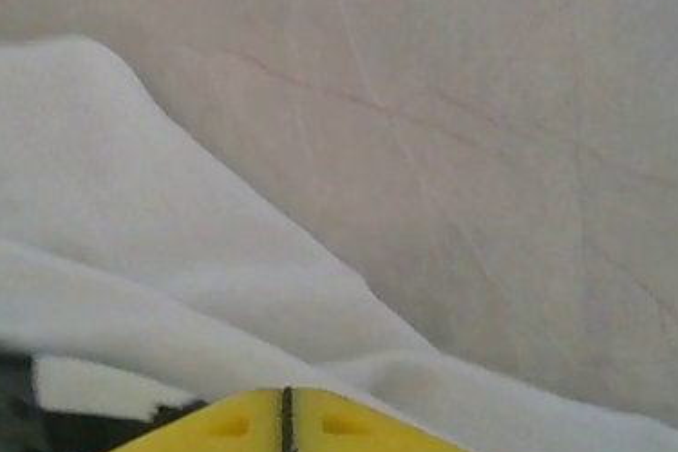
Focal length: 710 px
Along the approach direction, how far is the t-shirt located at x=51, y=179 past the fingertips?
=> About 5.8 centimeters.
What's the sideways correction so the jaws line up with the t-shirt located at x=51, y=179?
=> 4.7 centimeters left.
